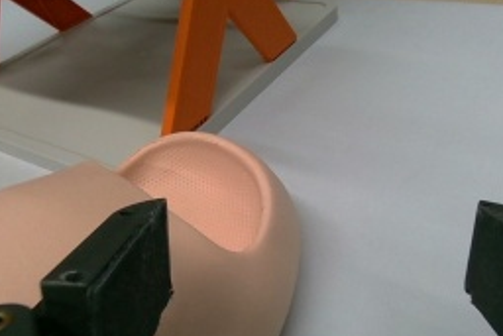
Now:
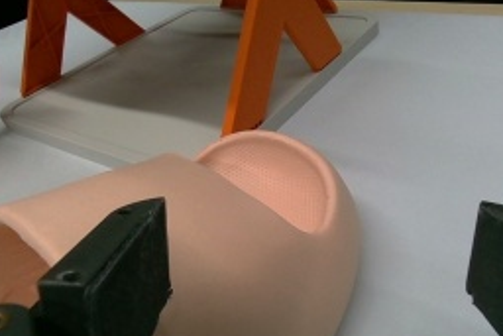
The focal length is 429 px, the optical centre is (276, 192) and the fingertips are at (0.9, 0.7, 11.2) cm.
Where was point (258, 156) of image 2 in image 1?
[194, 160]
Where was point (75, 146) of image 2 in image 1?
[7, 145]
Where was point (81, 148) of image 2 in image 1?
[13, 147]
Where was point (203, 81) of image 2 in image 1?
[149, 72]
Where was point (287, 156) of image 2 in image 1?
[224, 160]
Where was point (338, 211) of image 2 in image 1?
[274, 223]
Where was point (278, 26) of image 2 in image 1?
[221, 14]
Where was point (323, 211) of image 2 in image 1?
[257, 223]
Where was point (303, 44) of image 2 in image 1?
[252, 32]
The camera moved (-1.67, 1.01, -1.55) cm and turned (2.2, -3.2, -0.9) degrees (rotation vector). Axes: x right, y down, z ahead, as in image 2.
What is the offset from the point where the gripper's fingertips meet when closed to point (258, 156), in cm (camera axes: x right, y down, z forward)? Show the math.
In image 1: (194, 160)
Lens distortion: small
With the camera's turn undone = (194, 160) rotated by (-2.2, 3.2, 0.9) degrees = (219, 176)
Shift in x = 219 − 258 = -39 px
Pixels from centre = 219 − 276 = -57 px
Depth = (focal length × move right − pixels from centre × move ahead) / shift = (429 × (-1.67) − (-57) × (-1.55)) / (-39) = (-716.43 − 88.35) / (-39) = -804.78 / (-39) = 20.6 cm
Right of the camera = (x − centre x) × depth / focal length = (258 − 276) × 20.6 / 429 = -0.9 cm
Down from the camera = (y − centre y) × depth / focal length = (156 − 192) × 20.6 / 429 = -1.7 cm
From the fingertips = (right, down, depth) − fingertips = (-0.9, -1.7, 20.6) − (0.9, 0.7, 11.2) = (-1.8, -2.4, 9.4) cm
Between the fingers? no
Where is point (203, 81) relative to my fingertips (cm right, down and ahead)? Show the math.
In image 1: (149, 72)
Lens distortion: small
With the camera's turn undone = (149, 72) rotated by (-2.2, 3.2, 0.9) degrees = (177, 89)
Shift in x = 177 − 203 = -26 px
Pixels from centre = 177 − 276 = -99 px
Depth = (focal length × move right − pixels from centre × move ahead) / shift = (429 × (-1.67) − (-99) × (-1.55)) / (-26) = (-716.43 − 153.45) / (-26) = -869.88 / (-26) = 33.5 cm
Right of the camera = (x − centre x) × depth / focal length = (203 − 276) × 33.5 / 429 = -5.7 cm
Down from the camera = (y − centre y) × depth / focal length = (81 − 192) × 33.5 / 429 = -8.7 cm
From the fingertips = (right, down, depth) − fingertips = (-5.7, -8.7, 33.5) − (0.9, 0.7, 11.2) = (-6.6, -9.4, 22.3) cm
Between the fingers? no
